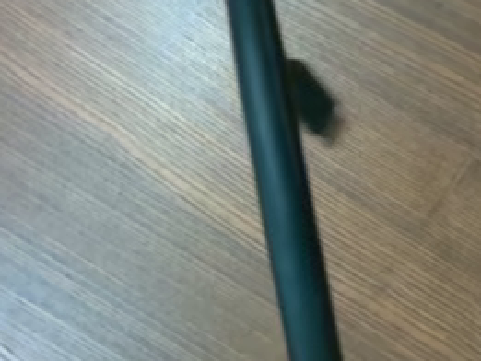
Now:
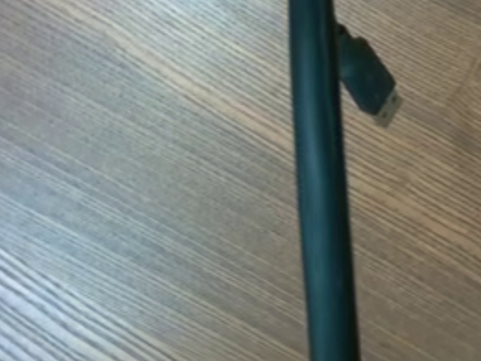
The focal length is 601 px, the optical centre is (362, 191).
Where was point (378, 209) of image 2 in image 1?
[360, 312]
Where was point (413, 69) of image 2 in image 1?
[397, 181]
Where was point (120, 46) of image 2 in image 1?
[124, 148]
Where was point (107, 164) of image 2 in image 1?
[101, 258]
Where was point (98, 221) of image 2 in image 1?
[87, 313]
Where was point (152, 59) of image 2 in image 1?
[152, 161]
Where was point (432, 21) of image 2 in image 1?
[416, 138]
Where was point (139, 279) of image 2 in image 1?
out of view
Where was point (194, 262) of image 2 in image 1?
[178, 357]
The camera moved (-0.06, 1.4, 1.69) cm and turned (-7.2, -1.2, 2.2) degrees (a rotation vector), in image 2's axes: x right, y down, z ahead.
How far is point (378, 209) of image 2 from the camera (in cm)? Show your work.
In image 1: (360, 312)
Lens distortion: small
With the camera's turn undone = (360, 312) rotated by (7.2, 1.2, -2.2) degrees = (376, 235)
Disparity in y = 235 - 209 = 26 px
Pixels from centre = 235 - 191 = 44 px
Depth = (focal length * move down - pixels from centre * move ahead) / disparity = (601 * 1.4 - 44 * 1.69) / 26 = (841.4 - 74.36) / 26 = 767.04 / 26 = 29.5 cm
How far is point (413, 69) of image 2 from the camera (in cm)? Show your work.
In image 1: (397, 181)
Lens distortion: small
With the camera's turn undone = (397, 181) rotated by (7.2, 1.2, -2.2) degrees = (408, 103)
Disparity in y = 103 - 69 = 34 px
Pixels from centre = 103 - 191 = -88 px
Depth = (focal length * move down - pixels from centre * move ahead) / disparity = (601 * 1.4 - (-88) * 1.69) / 34 = (841.4 - (-148.72)) / 34 = 990.12 / 34 = 29.1 cm
